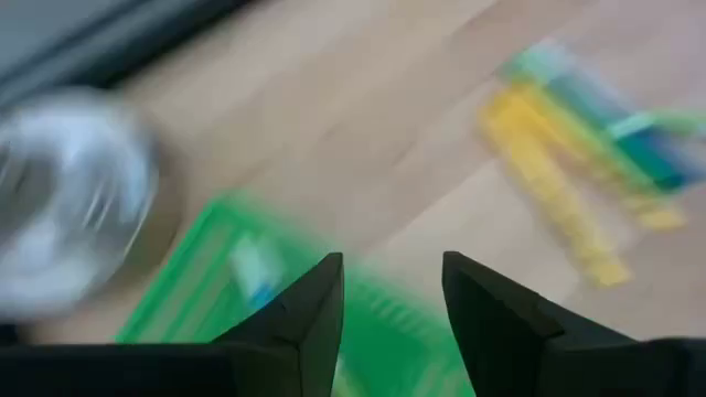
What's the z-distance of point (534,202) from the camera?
It's 9.4 in away.
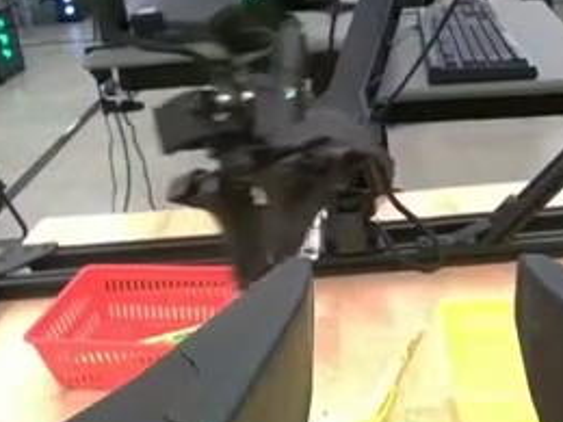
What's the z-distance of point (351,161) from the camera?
It's 18.9 in away.
